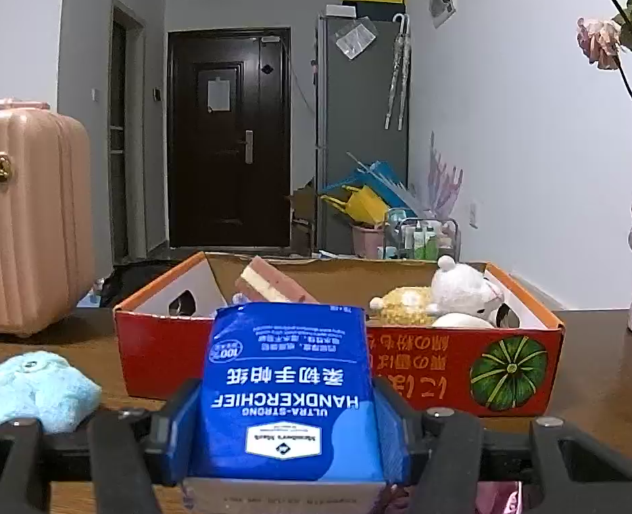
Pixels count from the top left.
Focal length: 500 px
Input: i need the depth for the spot at <29, 483>
Use meters. Format: JSON
Output: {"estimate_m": 0.06}
Input: i need the depth for the spot at <512, 105>
Use meters. Format: JSON
Output: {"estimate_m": 1.45}
Input: i need the depth for the spot at <231, 400>
Use meters. Format: JSON
Output: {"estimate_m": 0.13}
Input: i need the depth for the spot at <426, 216>
Use meters. Format: JSON
Output: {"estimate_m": 2.34}
Input: i need the depth for the spot at <380, 423>
Use meters. Format: JSON
Output: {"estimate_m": 0.12}
Input: i need the depth for the spot at <301, 5>
Use meters. Format: JSON
Output: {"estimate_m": 4.39}
